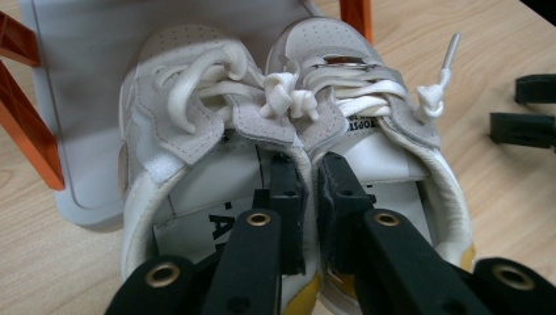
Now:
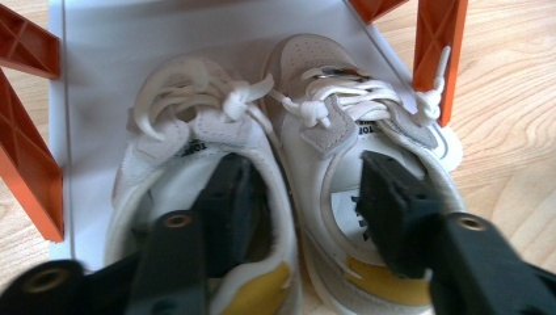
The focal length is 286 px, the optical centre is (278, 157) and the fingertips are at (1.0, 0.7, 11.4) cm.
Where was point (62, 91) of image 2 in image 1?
[44, 76]
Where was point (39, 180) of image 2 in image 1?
[40, 142]
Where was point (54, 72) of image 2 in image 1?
[35, 60]
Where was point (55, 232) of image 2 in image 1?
[58, 183]
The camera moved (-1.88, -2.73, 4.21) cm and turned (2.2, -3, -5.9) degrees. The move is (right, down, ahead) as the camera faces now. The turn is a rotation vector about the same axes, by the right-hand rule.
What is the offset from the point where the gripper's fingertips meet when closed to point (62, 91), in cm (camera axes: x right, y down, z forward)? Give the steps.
In image 1: (44, 76)
Lens distortion: small
Corrected for the turn = (44, 76) rotated by (-2.2, 3, 5.9) degrees = (79, 69)
Disparity in y = 69 - 91 = -22 px
Pixels from centre = 69 - 157 = -88 px
Depth = (focal length × move down - pixels from centre × move ahead) / disparity = (286 × (-2.73) - (-88) × 4.21) / (-22) = (-780.78 - (-370.48)) / (-22) = -410.3 / (-22) = 18.7 cm
Right of the camera ≈ -14.3 cm
Down from the camera ≈ -4.4 cm
Offset = (right, down, depth) - fingertips = (-14.3, -4.4, 18.7) - (1.0, 0.7, 11.4) = (-15.3, -5.1, 7.3) cm
Would closing now pinch that exact spot? no
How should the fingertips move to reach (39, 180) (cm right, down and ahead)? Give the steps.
In image 1: (40, 142)
Lens distortion: small
Corrected for the turn = (40, 142) rotated by (-2.2, 3, 5.9) degrees = (67, 131)
Disparity in y = 131 - 180 = -49 px
Pixels from centre = 131 - 157 = -26 px
Depth = (focal length × move down - pixels from centre × move ahead) / disparity = (286 × (-2.73) - (-26) × 4.21) / (-49) = (-780.78 - (-109.46)) / (-49) = -671.32 / (-49) = 13.7 cm
Right of the camera ≈ -11.6 cm
Down from the camera ≈ 1.1 cm
Offset = (right, down, depth) - fingertips = (-11.6, 1.1, 13.7) - (1.0, 0.7, 11.4) = (-12.6, 0.4, 2.3) cm
Would closing now pinch that exact spot? no
